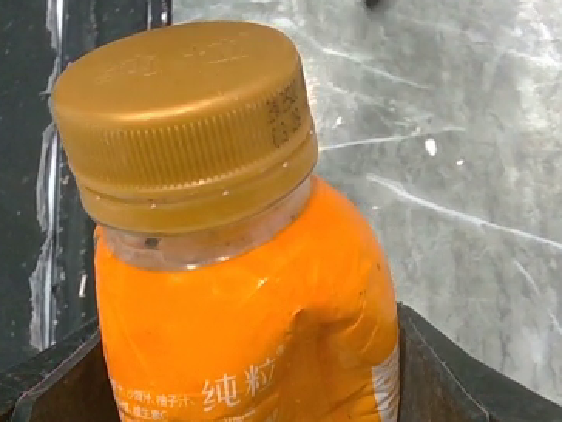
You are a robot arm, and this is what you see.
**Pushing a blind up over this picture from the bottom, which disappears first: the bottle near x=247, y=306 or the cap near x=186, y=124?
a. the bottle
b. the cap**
a

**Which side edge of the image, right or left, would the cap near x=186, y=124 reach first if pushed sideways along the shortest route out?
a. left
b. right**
a

